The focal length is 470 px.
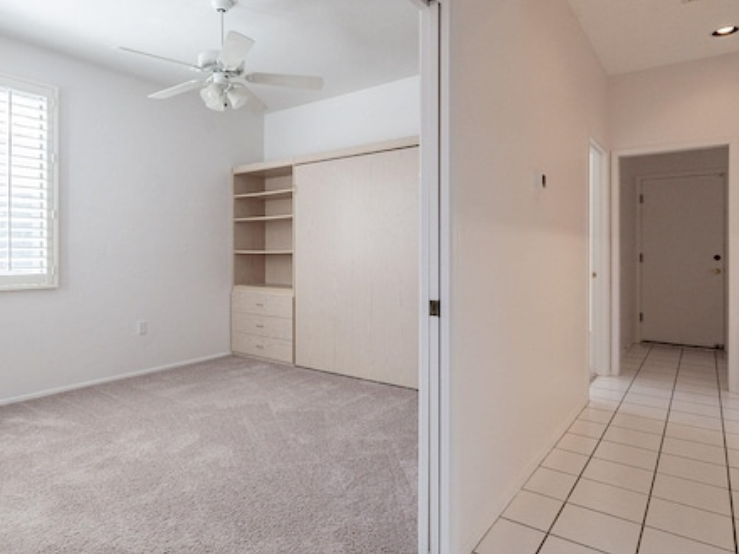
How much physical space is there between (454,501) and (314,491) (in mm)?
775

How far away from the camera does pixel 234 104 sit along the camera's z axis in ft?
10.4

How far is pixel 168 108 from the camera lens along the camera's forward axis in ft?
14.2

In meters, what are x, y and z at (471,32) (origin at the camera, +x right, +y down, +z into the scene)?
(0.40, -0.97, 1.81)

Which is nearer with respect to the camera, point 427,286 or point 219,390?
point 427,286

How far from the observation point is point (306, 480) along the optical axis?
234cm

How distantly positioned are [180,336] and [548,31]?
4.02 m

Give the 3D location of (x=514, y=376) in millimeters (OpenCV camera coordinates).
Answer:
(698, 480, 2326)

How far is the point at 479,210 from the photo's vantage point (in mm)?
1905

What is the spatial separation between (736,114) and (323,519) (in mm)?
4351

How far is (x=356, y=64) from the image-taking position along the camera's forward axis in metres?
3.95

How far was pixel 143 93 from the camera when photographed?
13.6ft

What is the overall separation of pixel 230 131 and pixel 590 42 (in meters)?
3.51

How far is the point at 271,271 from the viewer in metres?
5.44

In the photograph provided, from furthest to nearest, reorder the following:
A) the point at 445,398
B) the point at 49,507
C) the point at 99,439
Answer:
the point at 99,439
the point at 49,507
the point at 445,398

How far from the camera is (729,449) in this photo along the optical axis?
2.82m

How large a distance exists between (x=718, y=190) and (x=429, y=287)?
542 centimetres

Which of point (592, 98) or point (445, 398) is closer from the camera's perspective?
point (445, 398)

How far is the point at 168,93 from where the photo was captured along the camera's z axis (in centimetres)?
313

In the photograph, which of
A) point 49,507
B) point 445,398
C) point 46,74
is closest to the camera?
point 445,398

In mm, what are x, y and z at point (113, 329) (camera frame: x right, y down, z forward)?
(-2265, 460, 4028)

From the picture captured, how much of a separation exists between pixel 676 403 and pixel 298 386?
2900 millimetres

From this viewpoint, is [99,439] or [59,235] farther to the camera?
[59,235]
